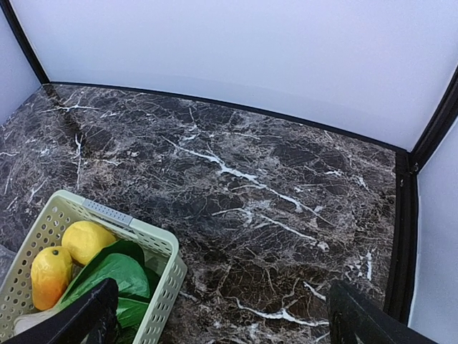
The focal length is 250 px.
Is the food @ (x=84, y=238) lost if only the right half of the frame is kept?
yes
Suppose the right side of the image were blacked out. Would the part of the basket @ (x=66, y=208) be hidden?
no
